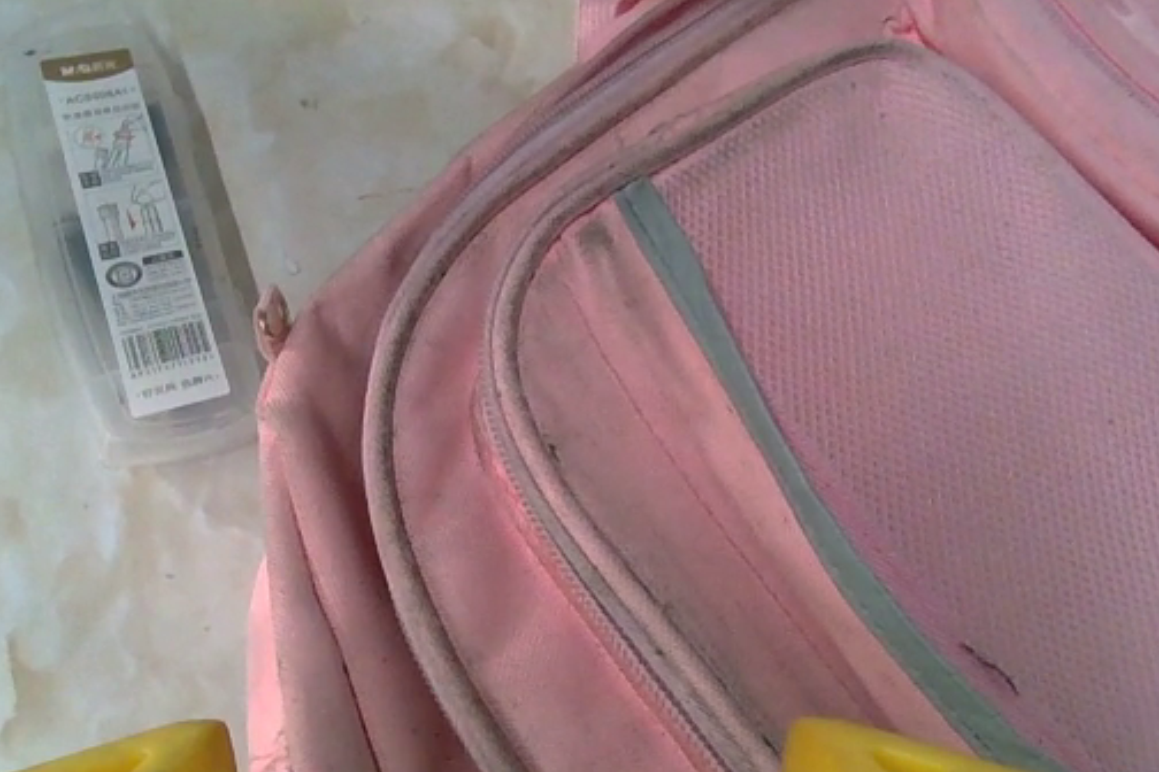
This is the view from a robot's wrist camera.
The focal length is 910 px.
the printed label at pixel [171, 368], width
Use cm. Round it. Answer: I'd put it at 2 centimeters.
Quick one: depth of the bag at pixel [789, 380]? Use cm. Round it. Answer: 17 centimeters, roughly.
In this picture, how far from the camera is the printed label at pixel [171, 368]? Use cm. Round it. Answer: The camera is 23 centimeters from the printed label at pixel [171, 368].
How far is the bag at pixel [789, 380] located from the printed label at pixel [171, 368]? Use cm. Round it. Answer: Somewhere around 15 centimeters.
